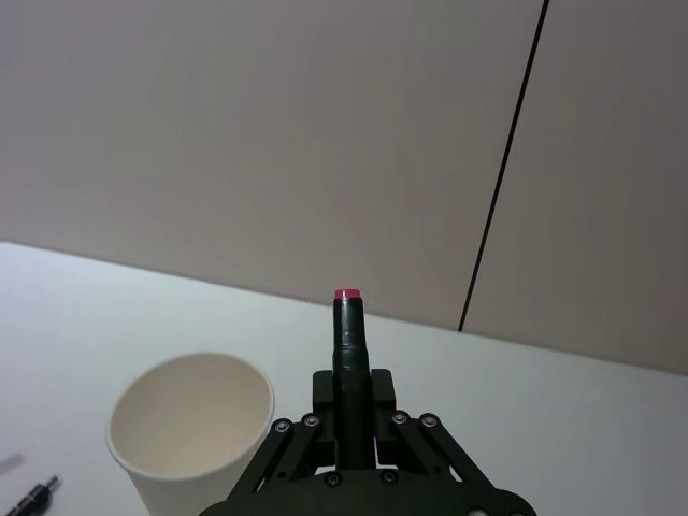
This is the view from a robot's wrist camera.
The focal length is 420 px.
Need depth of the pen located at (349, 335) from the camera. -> 16.8 centimetres.
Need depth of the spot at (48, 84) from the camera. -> 44.6 centimetres.
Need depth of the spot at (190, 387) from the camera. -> 27.9 centimetres.
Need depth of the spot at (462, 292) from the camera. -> 46.6 centimetres.
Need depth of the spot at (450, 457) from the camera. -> 12.8 centimetres.
